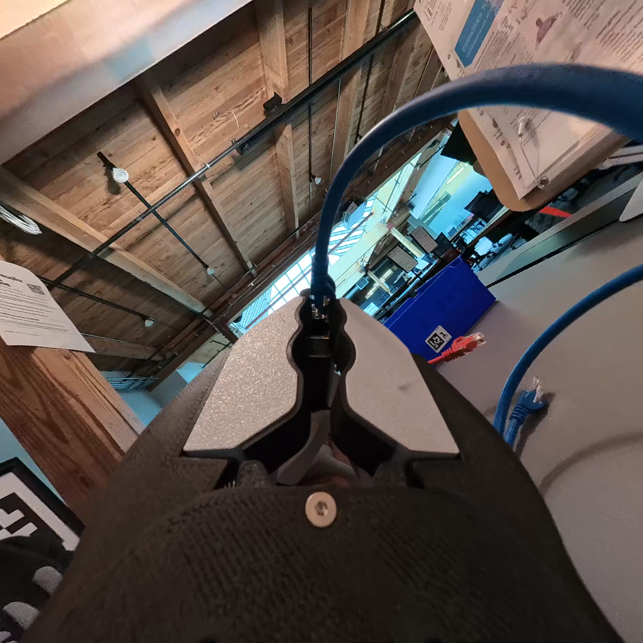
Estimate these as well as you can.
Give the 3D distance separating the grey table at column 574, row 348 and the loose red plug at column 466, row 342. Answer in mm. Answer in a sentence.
The straight-line distance between the grey table at column 574, row 348 and the loose red plug at column 466, row 342 is 84 millimeters.
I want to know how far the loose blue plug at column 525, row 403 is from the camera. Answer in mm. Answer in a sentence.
The distance between the lens and the loose blue plug at column 525, row 403 is 203 millimeters.
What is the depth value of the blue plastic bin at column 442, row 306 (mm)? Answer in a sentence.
Looking through the camera, the blue plastic bin at column 442, row 306 is about 473 millimeters away.
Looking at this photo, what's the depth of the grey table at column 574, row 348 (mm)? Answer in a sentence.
The camera is separated from the grey table at column 574, row 348 by 226 millimeters.
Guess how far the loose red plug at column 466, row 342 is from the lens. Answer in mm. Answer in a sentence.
Along the camera's viewing axis, the loose red plug at column 466, row 342 is 286 millimeters out.
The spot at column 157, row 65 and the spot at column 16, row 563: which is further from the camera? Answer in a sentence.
Of the spot at column 157, row 65 and the spot at column 16, row 563, the camera is farther from the spot at column 157, row 65.
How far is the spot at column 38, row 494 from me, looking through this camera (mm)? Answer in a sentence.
The range from the camera to the spot at column 38, row 494 is 605 millimeters.
